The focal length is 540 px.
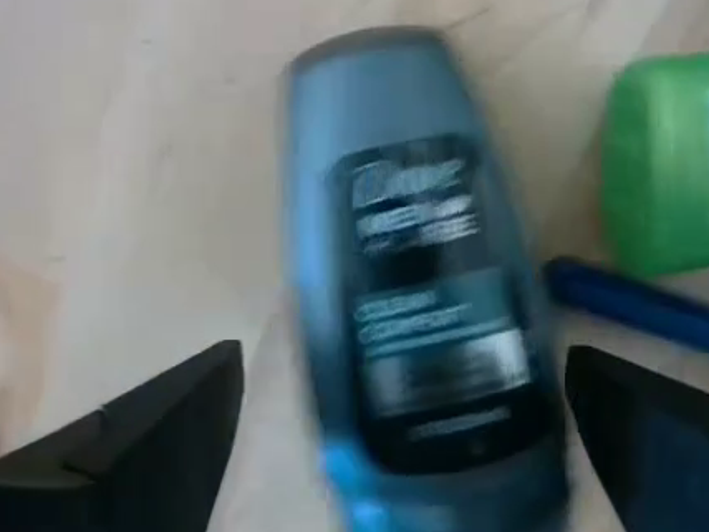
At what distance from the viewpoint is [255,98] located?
139 mm

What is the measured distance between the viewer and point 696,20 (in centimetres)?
14.1

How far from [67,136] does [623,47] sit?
148mm

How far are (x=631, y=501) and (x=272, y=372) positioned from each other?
4.12 inches

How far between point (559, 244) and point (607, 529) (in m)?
0.114

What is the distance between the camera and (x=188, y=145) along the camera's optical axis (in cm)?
14.1

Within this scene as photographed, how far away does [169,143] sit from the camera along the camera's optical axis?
141mm

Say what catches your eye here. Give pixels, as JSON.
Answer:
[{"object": "grey-silver oval bottle", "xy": [421, 284]}]

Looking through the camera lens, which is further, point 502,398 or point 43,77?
point 43,77

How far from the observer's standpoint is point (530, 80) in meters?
0.143

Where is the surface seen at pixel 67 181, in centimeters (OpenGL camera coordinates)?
(-7.6, 2.2, -14.2)

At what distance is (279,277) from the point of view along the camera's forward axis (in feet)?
0.506

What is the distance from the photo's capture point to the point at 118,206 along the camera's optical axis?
14.5 cm

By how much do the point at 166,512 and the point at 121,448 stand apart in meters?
0.016

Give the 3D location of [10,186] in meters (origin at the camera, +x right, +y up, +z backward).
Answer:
(-0.091, 0.021, -0.141)

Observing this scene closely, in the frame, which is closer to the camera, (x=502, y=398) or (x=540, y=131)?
(x=502, y=398)

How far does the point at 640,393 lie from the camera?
8.2cm
